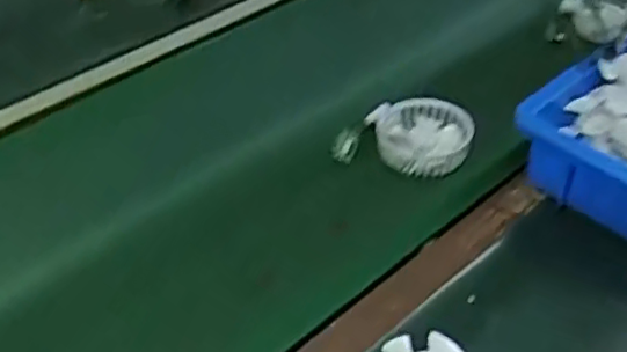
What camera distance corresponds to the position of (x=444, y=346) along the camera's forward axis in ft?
1.750

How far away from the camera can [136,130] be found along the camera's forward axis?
850 millimetres

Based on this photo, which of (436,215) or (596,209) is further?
(436,215)

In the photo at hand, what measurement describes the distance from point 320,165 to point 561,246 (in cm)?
36.8

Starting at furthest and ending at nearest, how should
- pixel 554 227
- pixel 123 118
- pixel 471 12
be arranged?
pixel 471 12 → pixel 123 118 → pixel 554 227

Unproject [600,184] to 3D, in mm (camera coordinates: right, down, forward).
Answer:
(238, 7, 591)

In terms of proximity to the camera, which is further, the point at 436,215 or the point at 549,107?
the point at 436,215

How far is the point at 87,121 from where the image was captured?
0.821 metres

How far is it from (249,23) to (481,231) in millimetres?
398

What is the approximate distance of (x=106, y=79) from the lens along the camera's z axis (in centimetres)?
84.2

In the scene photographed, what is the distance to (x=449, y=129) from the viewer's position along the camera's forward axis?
0.735 metres

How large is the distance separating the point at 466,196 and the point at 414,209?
6.6cm

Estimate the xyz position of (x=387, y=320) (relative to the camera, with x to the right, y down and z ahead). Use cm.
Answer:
(5.8, 11.3, 57.0)

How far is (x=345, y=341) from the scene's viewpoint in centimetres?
55.7

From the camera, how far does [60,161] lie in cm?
81.3

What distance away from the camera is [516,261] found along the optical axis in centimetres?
59.8

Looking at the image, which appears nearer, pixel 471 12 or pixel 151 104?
pixel 151 104

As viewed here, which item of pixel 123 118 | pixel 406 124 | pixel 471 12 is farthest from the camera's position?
pixel 471 12

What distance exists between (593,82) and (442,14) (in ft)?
1.683

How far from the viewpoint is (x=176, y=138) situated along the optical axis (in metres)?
0.874

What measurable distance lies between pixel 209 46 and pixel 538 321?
0.493 m

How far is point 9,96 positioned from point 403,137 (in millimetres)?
435

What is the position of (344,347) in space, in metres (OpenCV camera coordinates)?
(0.024, 0.130, 0.553)
